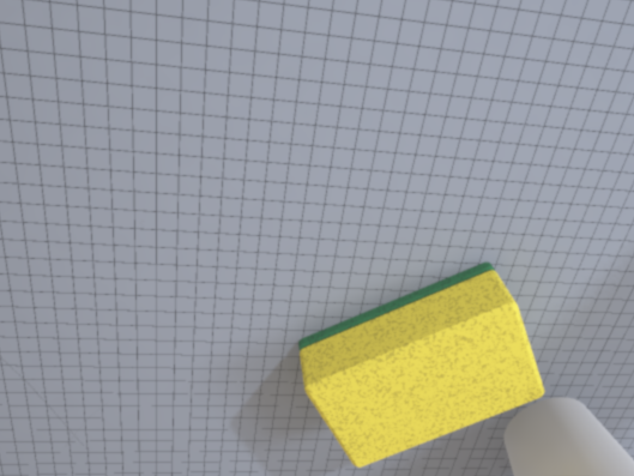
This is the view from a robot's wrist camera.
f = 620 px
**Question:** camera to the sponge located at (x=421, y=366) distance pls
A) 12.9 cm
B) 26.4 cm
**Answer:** B) 26.4 cm

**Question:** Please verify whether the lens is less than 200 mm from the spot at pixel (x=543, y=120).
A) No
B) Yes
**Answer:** A) No

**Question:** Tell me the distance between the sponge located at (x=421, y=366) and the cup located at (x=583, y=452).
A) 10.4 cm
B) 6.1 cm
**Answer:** A) 10.4 cm

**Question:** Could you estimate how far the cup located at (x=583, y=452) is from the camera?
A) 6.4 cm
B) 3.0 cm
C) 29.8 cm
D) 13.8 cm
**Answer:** C) 29.8 cm

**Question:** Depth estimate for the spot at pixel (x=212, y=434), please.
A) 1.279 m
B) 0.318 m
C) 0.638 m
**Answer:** B) 0.318 m

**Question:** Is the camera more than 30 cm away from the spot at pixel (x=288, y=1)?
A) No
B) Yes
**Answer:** A) No

